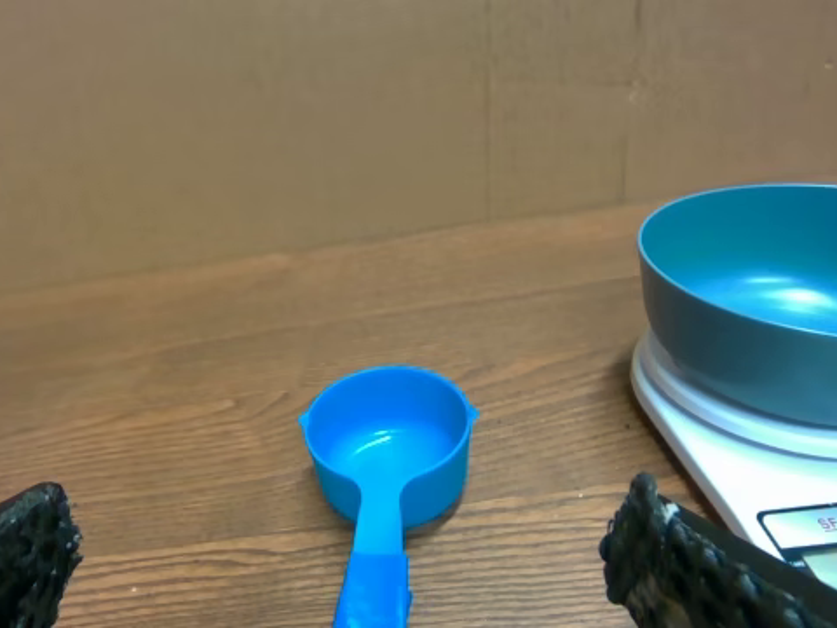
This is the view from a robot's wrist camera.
- distance, fingertips to the white scale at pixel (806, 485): 10.4 inches.
- tool tip to the scoop at pixel (387, 424): 9.5 inches.
